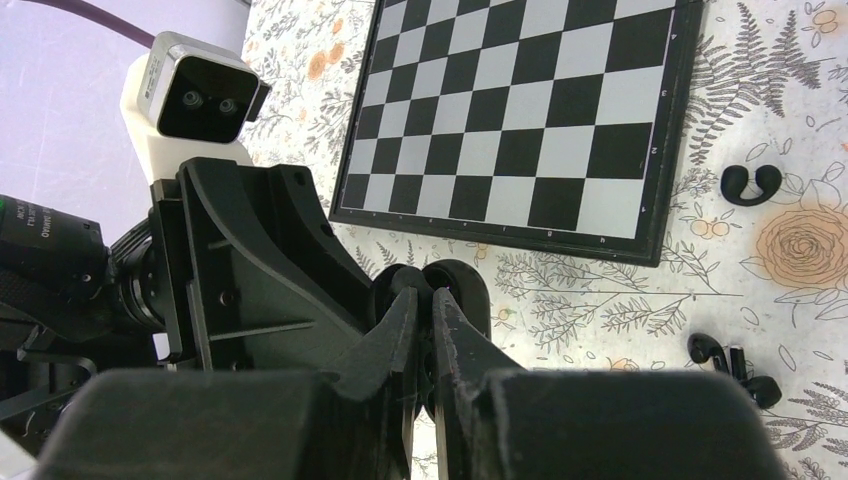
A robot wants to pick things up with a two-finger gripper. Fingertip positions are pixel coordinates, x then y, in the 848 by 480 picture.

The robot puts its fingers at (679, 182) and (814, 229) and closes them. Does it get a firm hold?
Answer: No

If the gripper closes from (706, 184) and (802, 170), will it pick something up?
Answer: Yes

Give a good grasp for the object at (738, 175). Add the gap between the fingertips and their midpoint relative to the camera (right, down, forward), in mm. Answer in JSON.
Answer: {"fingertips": [[703, 200], [808, 173]], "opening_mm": 48, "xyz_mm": [178, -31, 234]}

